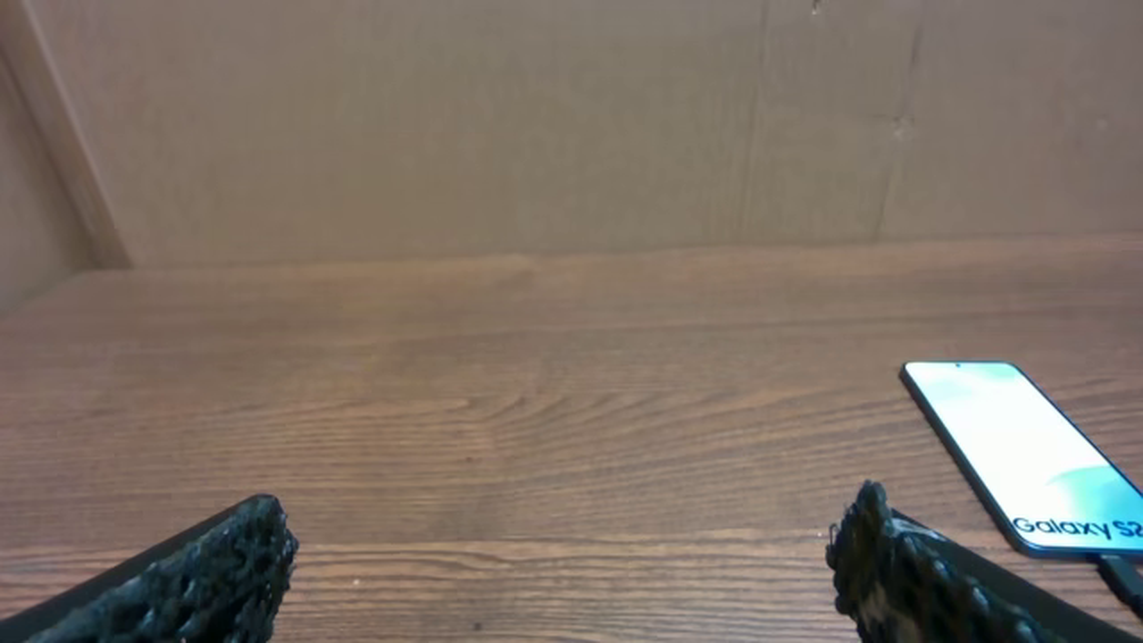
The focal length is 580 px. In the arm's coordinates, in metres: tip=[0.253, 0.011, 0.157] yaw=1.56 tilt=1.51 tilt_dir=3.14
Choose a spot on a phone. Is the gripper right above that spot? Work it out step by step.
Phone: pixel (1061, 501)
Spot straight below the gripper: below the picture
Offset right in the picture: about 0.247 m
Offset up in the picture: about 0.147 m
Picture right, in the arm's axes = (cos(yaw), sin(yaw)) = (cos(1.56), sin(1.56)) = (0.011, 1.000)
Picture up, in the arm's axes = (-sin(yaw), cos(yaw)) = (-1.000, 0.011)
Move = offset right * picture right + offset up * picture up = 0.247 * (0.011, 1.000) + 0.147 * (-1.000, 0.011) = (-0.144, 0.249) m
Target = tip + move = (0.253, 0.011) + (-0.144, 0.249) = (0.109, 0.260) m
Distance to move = sqrt((-0.144)^2 + 0.249^2) = 0.288 m
Lined up (within 0.02 m)? 0.288 >= 0.02, so no
